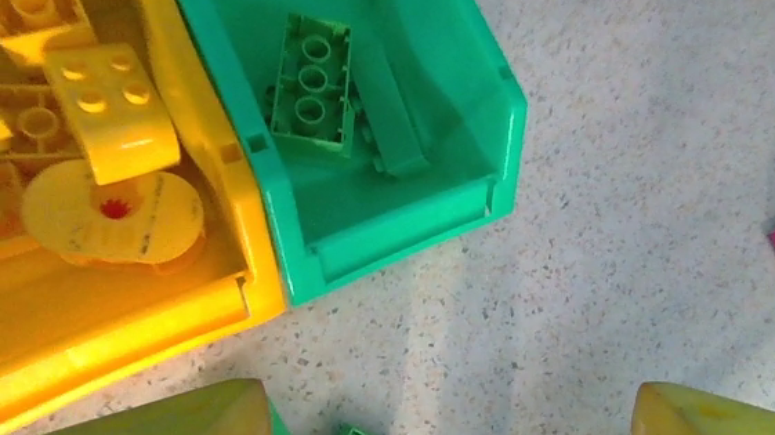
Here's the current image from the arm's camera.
Side of the round yellow disc at (111, 211) with respect to the end effector: left or right?
left
Distance from the jaw tips to the round yellow disc at (111, 211) along the approach axis in inches? Just the number.
5
